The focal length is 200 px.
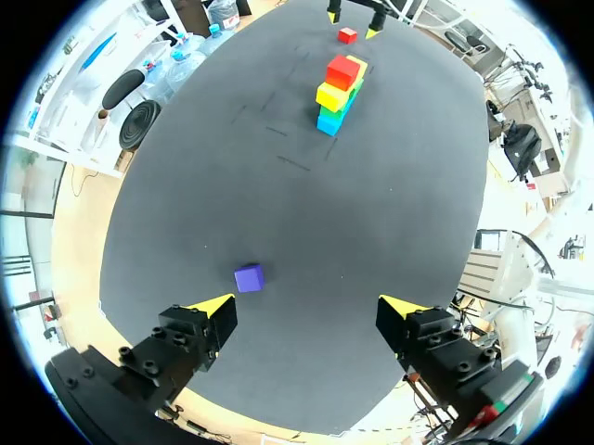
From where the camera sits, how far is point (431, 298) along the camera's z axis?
0.903 feet

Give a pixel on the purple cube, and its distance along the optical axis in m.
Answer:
(248, 276), 0.236 m

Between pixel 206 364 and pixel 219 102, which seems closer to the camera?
pixel 206 364

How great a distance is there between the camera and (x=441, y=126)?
28.7 cm

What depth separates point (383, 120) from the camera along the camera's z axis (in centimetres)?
28.1

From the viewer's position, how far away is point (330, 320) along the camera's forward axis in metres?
0.268

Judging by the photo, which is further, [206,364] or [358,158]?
[358,158]

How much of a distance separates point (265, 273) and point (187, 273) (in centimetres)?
13.0

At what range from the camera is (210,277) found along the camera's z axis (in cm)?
26.1

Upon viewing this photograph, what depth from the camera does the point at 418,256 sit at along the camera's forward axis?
0.907 ft

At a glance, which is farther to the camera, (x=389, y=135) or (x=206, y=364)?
(x=389, y=135)

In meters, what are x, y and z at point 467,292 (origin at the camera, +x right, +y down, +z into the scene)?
(0.547, 0.224, 0.465)

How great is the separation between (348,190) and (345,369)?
0.981ft

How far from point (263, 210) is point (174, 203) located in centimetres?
15.3

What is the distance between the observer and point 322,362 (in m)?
0.265

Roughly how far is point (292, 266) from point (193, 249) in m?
0.154

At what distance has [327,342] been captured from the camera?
0.875ft

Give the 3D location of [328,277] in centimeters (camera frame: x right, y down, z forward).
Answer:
(3.2, 7.2, 27.0)
